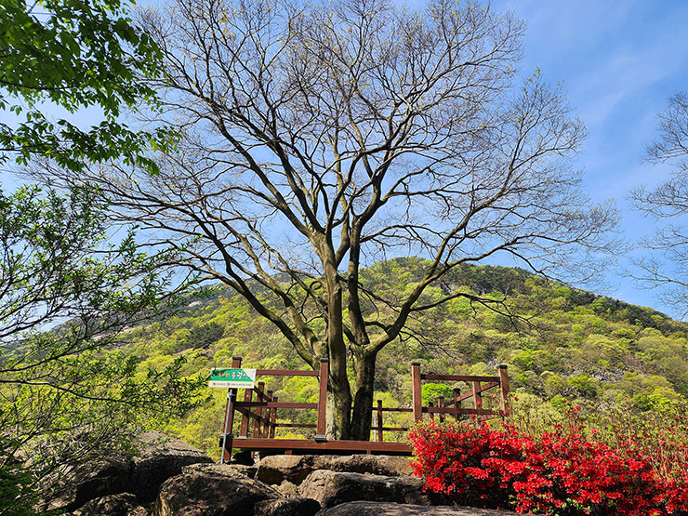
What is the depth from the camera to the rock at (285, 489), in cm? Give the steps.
Edge pixels: (272, 486), (298, 495)
True size parallel to the image plane ≈ 40.5 cm
Apparent size = √((298 - 272)² + (495 - 486)²) = 28 px
Focal length ≈ 430 px
Distance from the camera = focal length × true size / apparent size = 430 × 40.5 / 28 = 622.0 cm
